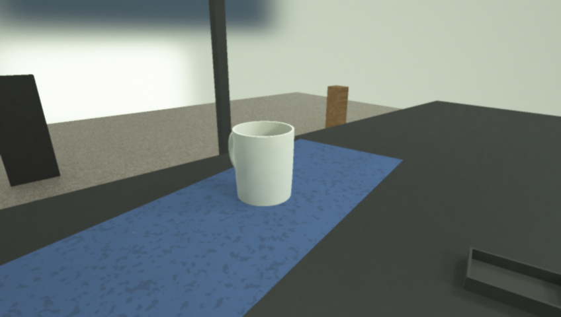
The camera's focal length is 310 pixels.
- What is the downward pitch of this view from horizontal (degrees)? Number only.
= 20
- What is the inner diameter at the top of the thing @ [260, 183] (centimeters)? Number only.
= 6.8
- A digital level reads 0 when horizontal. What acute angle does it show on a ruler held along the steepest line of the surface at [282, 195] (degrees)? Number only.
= 87
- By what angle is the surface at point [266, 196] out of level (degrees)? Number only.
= 87
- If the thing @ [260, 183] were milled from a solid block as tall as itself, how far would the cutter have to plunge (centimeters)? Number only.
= 8.2
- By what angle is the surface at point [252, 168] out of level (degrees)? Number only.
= 88
